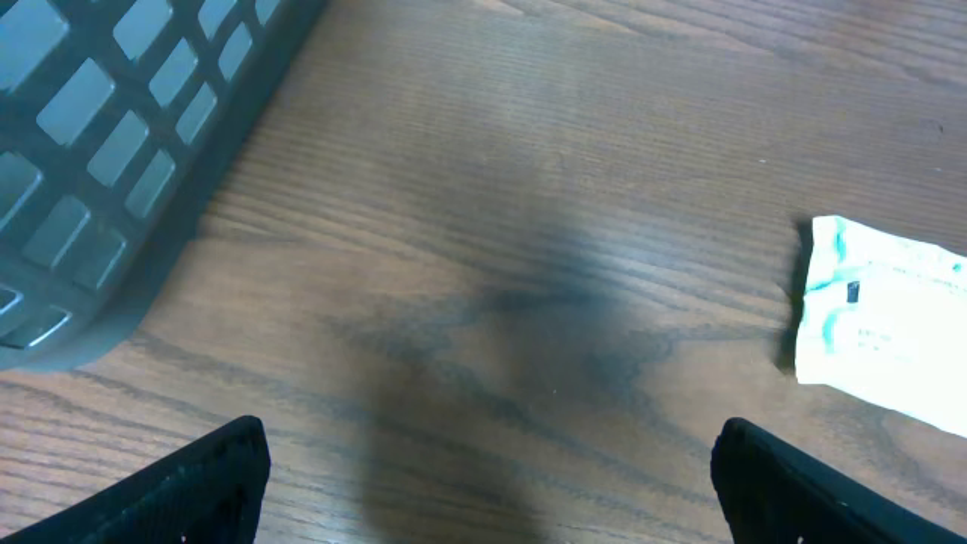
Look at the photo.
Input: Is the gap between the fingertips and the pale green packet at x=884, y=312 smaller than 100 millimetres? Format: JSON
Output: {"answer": false}
